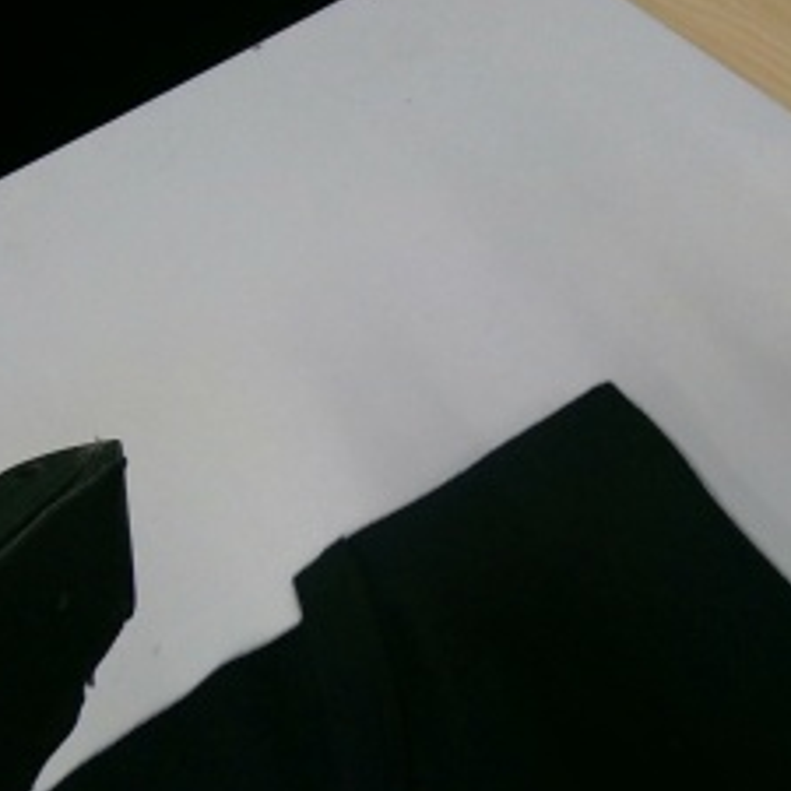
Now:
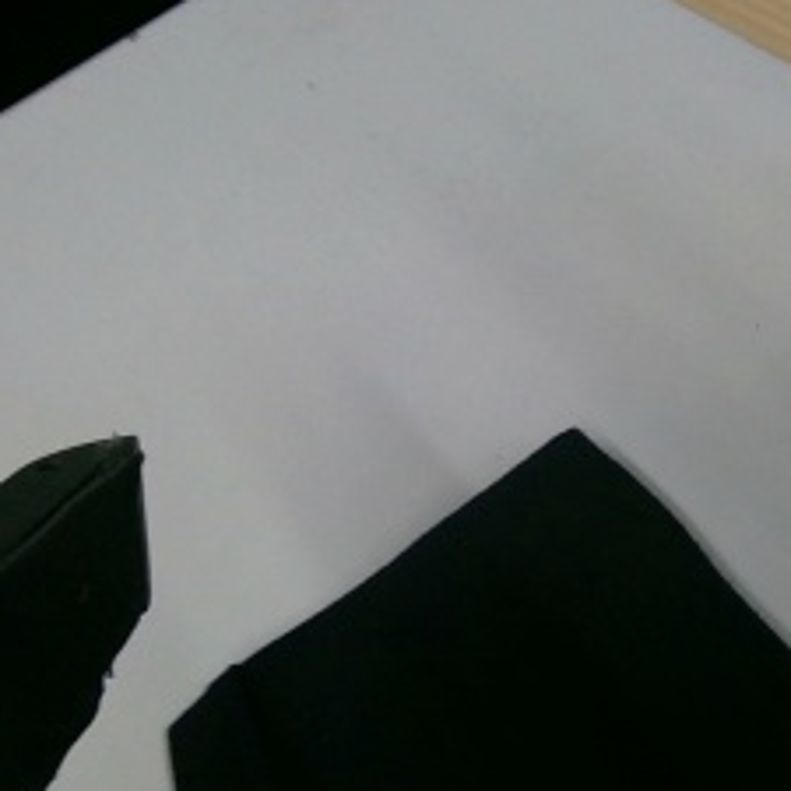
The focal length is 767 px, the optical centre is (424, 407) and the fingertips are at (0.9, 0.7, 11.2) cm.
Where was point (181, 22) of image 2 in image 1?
[299, 37]
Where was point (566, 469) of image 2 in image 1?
[598, 420]
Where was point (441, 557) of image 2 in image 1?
[471, 494]
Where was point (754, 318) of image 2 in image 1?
[751, 313]
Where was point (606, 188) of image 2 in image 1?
[640, 204]
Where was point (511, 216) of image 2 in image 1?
[561, 222]
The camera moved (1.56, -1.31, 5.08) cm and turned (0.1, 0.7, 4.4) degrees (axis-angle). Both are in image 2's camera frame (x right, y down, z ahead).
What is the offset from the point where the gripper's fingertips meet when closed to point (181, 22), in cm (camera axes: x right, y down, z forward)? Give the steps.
Match in image 1: (299, 37)
Lens distortion: small
Without the rotation = (299, 37) rotated by (-0.1, -0.7, -4.4) degrees = (261, 49)
Parallax in x = 261 - 181 = 80 px
Pixels from centre = 261 - 424 = -163 px
Depth = (focal length * move right - pixels from centre * move ahead) / parallax = (767 * 1.56 - (-163) * 5.08) / 80 = (1196.52 - (-828.04)) / 80 = 2024.56 / 80 = 25.3 cm
Right of the camera ~ -8.1 cm
Down from the camera ~ -12.8 cm
Offset = (right, down, depth) - fingertips = (-8.1, -12.8, 25.3) - (0.9, 0.7, 11.2) = (-9.0, -13.5, 14.1) cm
Is that point where the fingertips would close? no
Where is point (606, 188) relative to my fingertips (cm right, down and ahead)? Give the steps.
Match in image 1: (640, 204)
Lens distortion: small
Without the rotation = (640, 204) rotated by (-0.1, -0.7, -4.4) degrees = (614, 191)
Parallax in x = 614 - 606 = 8 px, too small to triangulate
Depth ~ 19.0 cm
Right of the camera = (x - centre x) * depth / focal length = (606 - 424) * 19.0 / 767 = 4.5 cm
Down from the camera = (y - centre y) * depth / focal length = (188 - 407) * 19.0 / 767 = -5.4 cm
Offset = (right, down, depth) - fingertips = (4.5, -5.4, 19.0) - (0.9, 0.7, 11.2) = (3.6, -6.1, 7.8) cm
Is that point where the fingertips would close? no
